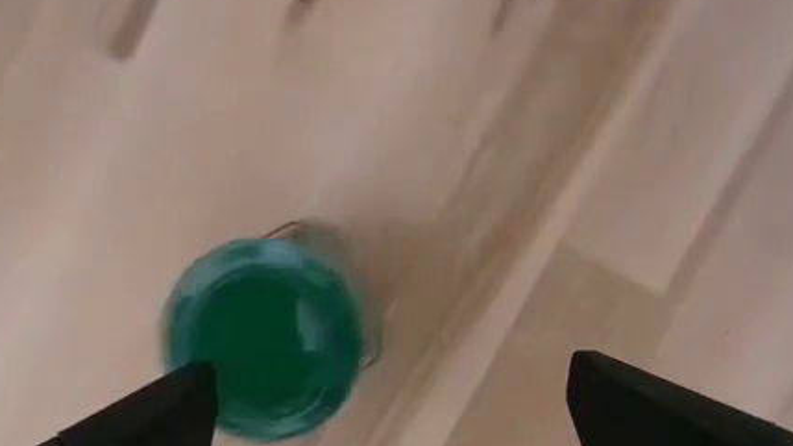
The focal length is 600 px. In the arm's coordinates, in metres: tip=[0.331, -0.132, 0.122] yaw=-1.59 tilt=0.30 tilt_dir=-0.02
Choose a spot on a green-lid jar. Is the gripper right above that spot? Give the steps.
Green-lid jar: pixel (268, 335)
Where the gripper would land: (362, 315)
Error right in the image ≈ -0.023 m
Error up in the image ≈ 0.007 m, ignoring height (the point only appears below the landing spot because of the viewpoint)
Image right, in the arm's axes = (cos(yaw), sin(yaw)) = (cos(-1.59), sin(-1.59)) = (-0.019, -1.000)
Image up, in the arm's axes = (-sin(yaw), cos(yaw)) = (1.000, -0.019)
Move = error right × image right + error up × image up = -0.023 × (-0.019, -1.000) + 0.007 × (1.000, -0.019) = (0.007, 0.023) m
New position = tip + move = (0.331, -0.132) + (0.007, 0.023) = (0.338, -0.109) m
Length of the move = √(0.007² + 0.023²) = 0.024 m
Lined up (within 0.02 m)? 0.024 ≥ 0.02, so no
